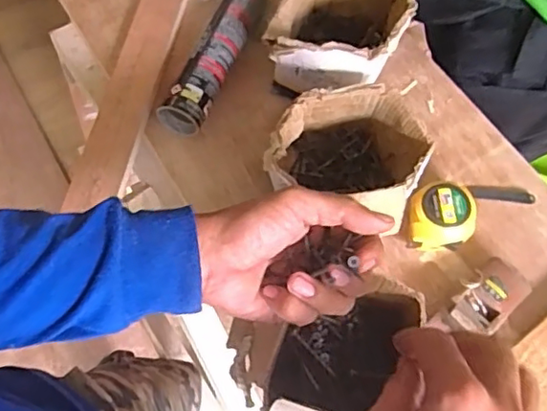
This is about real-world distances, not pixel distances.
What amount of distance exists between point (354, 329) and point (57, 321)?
245mm

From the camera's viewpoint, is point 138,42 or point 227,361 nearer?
point 138,42

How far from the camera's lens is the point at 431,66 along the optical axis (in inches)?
27.20

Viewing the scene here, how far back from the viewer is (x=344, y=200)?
403mm

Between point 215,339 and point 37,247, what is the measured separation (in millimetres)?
1052

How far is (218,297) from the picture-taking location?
402mm

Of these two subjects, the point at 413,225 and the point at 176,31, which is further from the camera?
the point at 176,31

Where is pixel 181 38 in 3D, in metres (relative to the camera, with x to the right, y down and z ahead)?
(-0.111, -0.201, 0.714)

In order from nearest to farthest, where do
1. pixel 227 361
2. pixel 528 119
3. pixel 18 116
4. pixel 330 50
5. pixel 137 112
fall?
1. pixel 330 50
2. pixel 137 112
3. pixel 528 119
4. pixel 227 361
5. pixel 18 116

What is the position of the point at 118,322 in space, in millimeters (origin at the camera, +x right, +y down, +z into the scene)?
(-104, 78, 396)

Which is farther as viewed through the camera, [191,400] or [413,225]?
[191,400]

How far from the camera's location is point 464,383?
0.310m

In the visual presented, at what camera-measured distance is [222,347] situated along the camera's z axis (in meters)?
1.383

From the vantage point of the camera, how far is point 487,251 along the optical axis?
1.938 feet

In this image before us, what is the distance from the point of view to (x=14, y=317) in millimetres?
363

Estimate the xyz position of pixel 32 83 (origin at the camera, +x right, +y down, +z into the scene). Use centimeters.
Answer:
(-74.9, -37.7, 181.0)

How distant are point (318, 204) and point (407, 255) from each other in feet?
0.752

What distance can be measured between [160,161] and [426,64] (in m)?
0.322

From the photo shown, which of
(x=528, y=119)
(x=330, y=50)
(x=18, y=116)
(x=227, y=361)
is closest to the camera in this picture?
(x=330, y=50)

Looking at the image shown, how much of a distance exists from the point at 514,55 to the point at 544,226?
0.238 meters

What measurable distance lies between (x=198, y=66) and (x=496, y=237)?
0.348 m

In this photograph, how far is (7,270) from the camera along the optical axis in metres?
0.352

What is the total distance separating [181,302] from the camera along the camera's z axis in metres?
0.402
